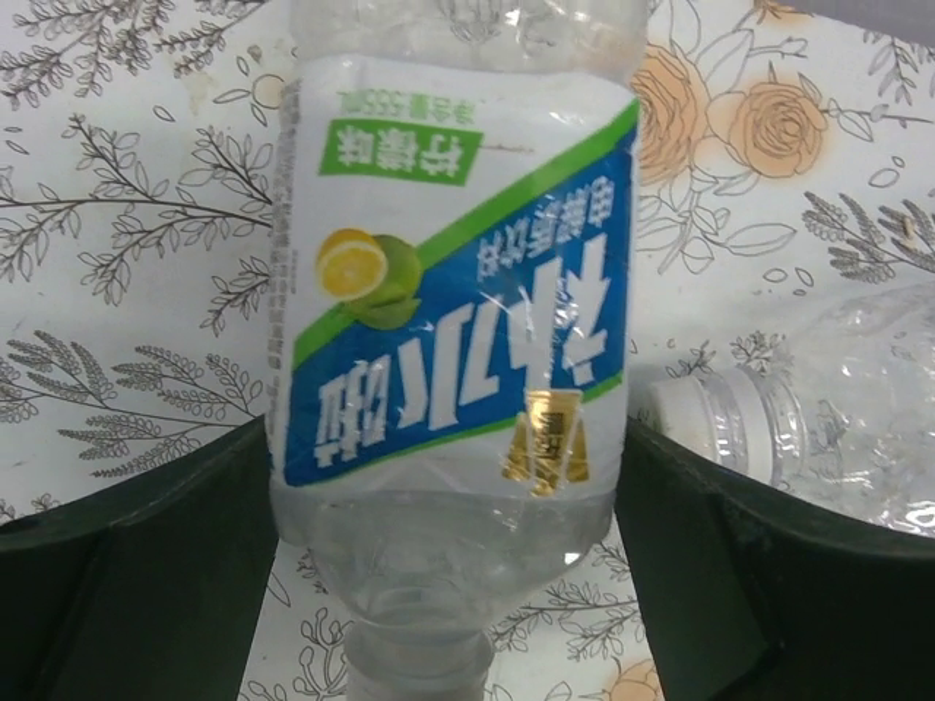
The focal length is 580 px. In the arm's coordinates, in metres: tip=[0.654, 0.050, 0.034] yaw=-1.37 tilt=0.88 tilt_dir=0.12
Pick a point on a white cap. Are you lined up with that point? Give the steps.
White cap: pixel (453, 671)
Spot straight below the gripper: (450, 425)
Gap right in the picture ≈ -0.001 m
Gap up in the picture ≈ -0.047 m
Picture right, in the arm's axes = (cos(yaw), sin(yaw)) = (cos(-1.37), sin(-1.37)) = (0.199, -0.980)
Picture up, in the arm's axes = (-sin(yaw), cos(yaw)) = (0.980, 0.199)
Move = gap right · picture right + gap up · picture up = -0.001 · (0.199, -0.980) + (-0.047) · (0.980, 0.199) = (-0.046, -0.008) m
New position = tip + move = (0.654, 0.050) + (-0.046, -0.008) = (0.608, 0.042) m
Distance to move = √((-0.046)² + (-0.008)²) = 0.047 m
Lined up (within 0.02 m)? 0.047 ≥ 0.02, so no
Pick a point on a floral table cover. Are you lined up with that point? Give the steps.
Floral table cover: pixel (791, 120)
Spot straight below the gripper: (450, 425)
Gap right in the picture ≈ 0.095 m
Gap up in the picture ≈ 0.084 m
Picture right, in the arm's axes = (cos(yaw), sin(yaw)) = (cos(-1.37), sin(-1.37)) = (0.199, -0.980)
Picture up, in the arm's axes = (-sin(yaw), cos(yaw)) = (0.980, 0.199)
Move = gap right · picture right + gap up · picture up = 0.095 · (0.199, -0.980) + 0.084 · (0.980, 0.199) = (0.101, -0.076) m
New position = tip + move = (0.654, 0.050) + (0.101, -0.076) = (0.755, -0.026) m
Distance to move = √(0.101² + (-0.076)²) = 0.126 m
Lined up (within 0.02 m)? 0.126 ≥ 0.02, so no
